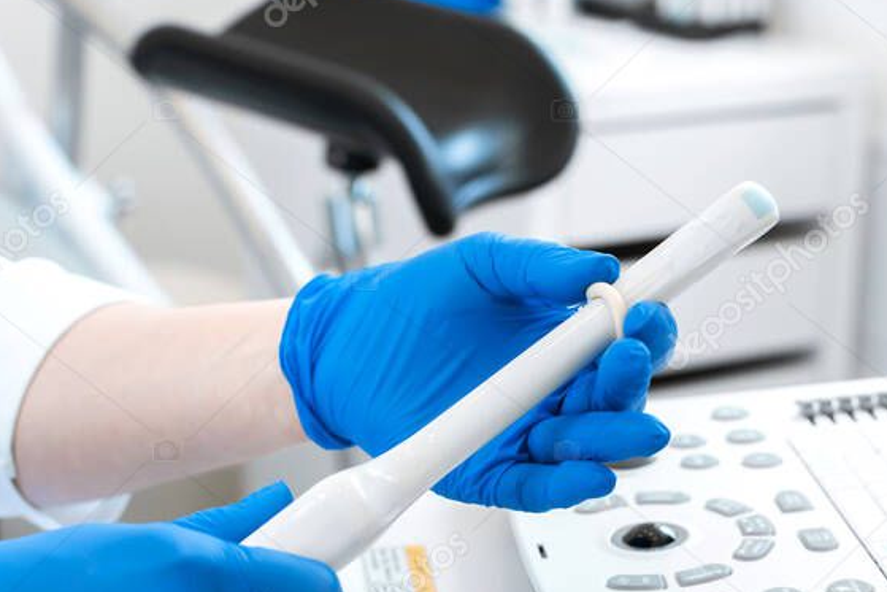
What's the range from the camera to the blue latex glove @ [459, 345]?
122.4 cm

